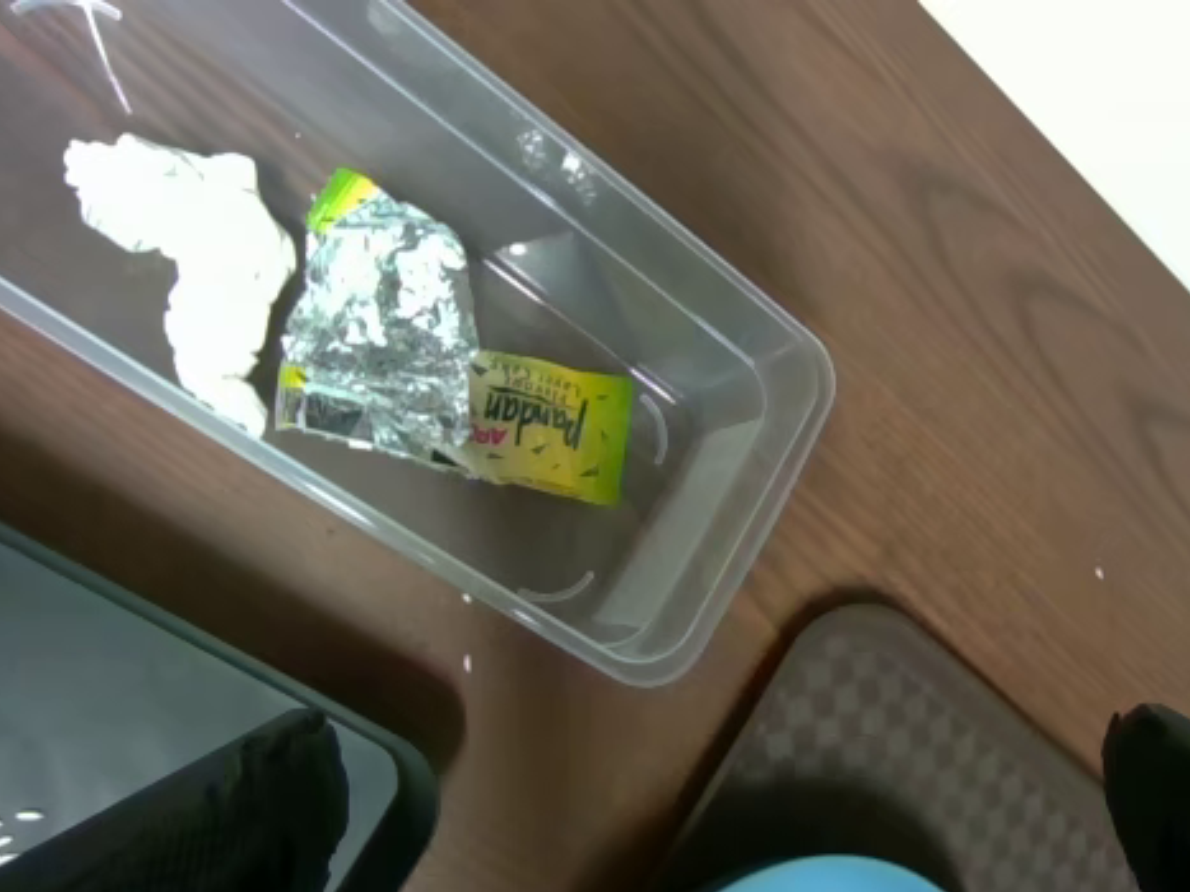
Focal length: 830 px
Suppose the camera faces due south. Is the white scrap at (166, 200) on the west or east side of the silver wrapper at (383, 345)?
Answer:
East
If the arm adds an item to the left end of the row formed by the white scrap at (166, 200) and the silver wrapper at (383, 345), which one does it go next to, the white scrap at (166, 200) or the silver wrapper at (383, 345)?
Answer:
The white scrap
With pixel rows counted downward from the top edge, which has the larger row number, the white scrap at (166, 200) or the silver wrapper at (383, 345)?
Answer:
The silver wrapper
